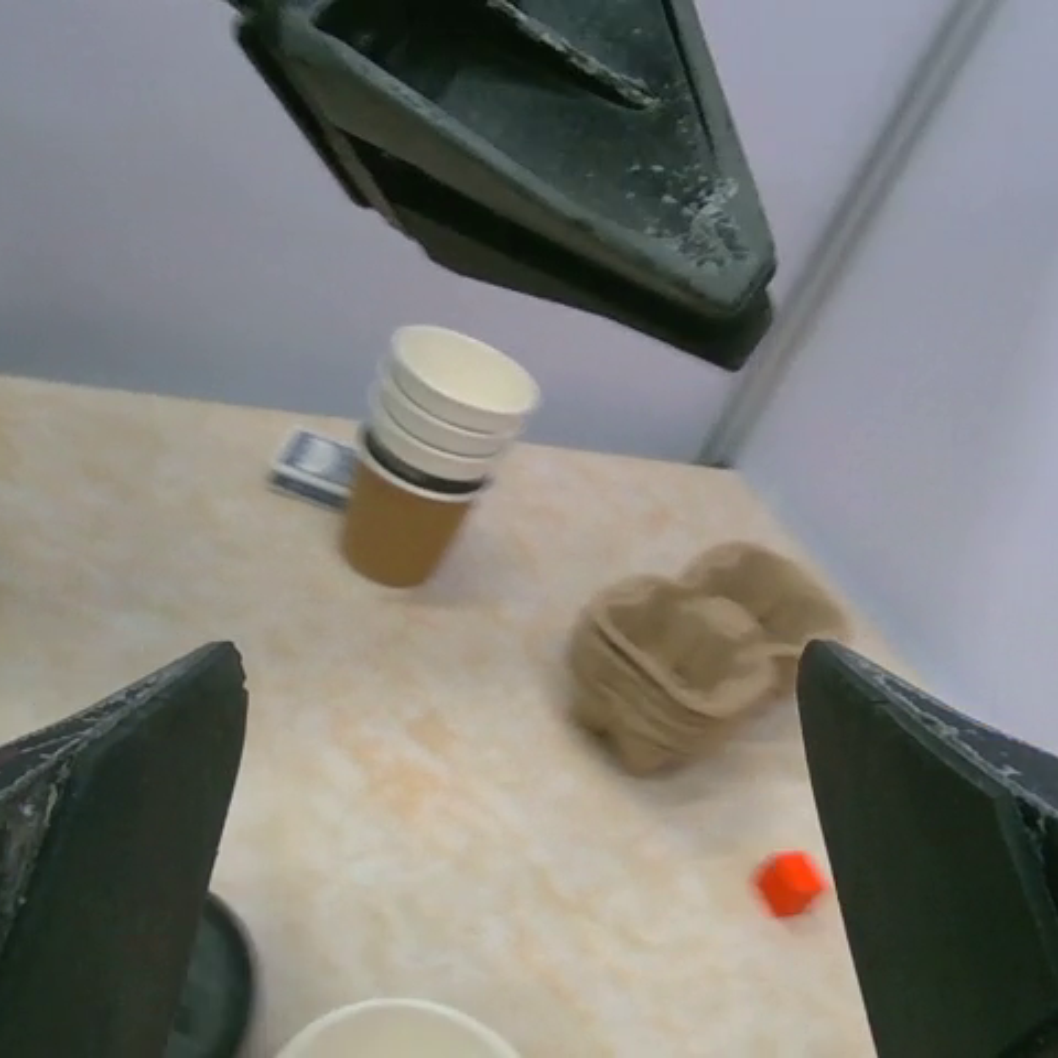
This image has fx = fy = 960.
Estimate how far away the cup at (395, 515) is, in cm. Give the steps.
Actual span ≈ 6.7 cm
Opposite edges: (351, 497), (453, 540)
Span in pixels = √((453 - 351)² + (540 - 497)²) = 111 px
Distance = focal length · actual span / span in pixels = 960 · 6.7 / 111 = 57.9 cm
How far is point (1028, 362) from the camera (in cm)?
77.0
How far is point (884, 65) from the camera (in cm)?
82.6
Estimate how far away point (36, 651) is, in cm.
46.8
